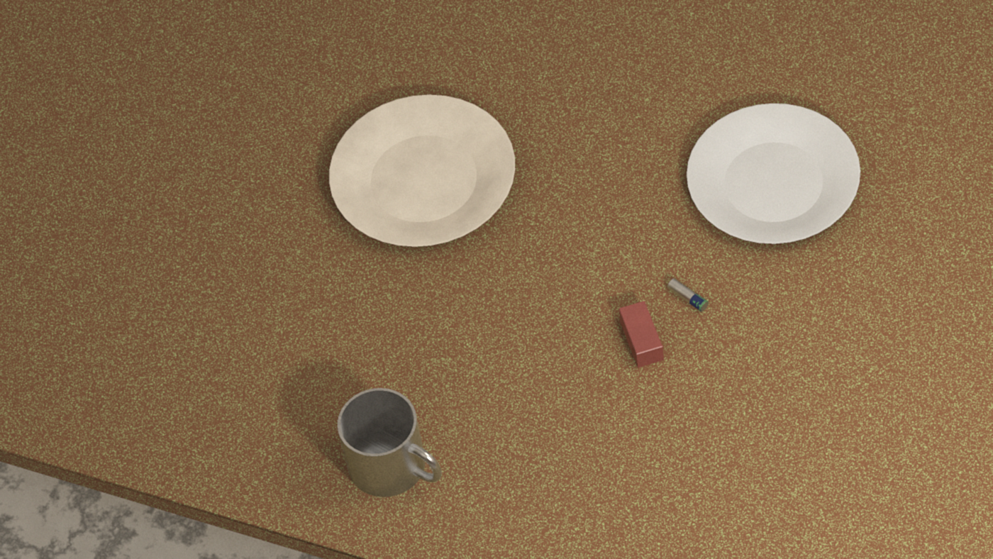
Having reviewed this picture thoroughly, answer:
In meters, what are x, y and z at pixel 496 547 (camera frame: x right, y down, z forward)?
(0.000, 0.291, 3.405)

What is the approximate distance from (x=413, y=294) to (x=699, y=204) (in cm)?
34.4

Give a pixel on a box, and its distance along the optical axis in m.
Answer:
[641, 334], 3.507 m

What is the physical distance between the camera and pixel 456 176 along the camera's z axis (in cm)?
368.4

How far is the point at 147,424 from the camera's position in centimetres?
353.4

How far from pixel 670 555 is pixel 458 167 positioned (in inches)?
22.81

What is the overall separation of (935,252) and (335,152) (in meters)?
0.712

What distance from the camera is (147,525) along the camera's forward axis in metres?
4.412

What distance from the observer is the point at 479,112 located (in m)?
3.711

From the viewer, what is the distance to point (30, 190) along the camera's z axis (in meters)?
3.734

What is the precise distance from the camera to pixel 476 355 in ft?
11.632

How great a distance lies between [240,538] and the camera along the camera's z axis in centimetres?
438.6

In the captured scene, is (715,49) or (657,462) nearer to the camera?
(657,462)

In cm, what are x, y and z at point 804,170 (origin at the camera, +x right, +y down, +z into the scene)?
(35.8, -12.6, 364.3)

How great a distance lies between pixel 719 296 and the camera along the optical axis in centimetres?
356.0

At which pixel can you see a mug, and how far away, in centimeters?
(384, 443), 348.6 centimeters

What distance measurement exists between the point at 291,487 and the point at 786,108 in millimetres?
740
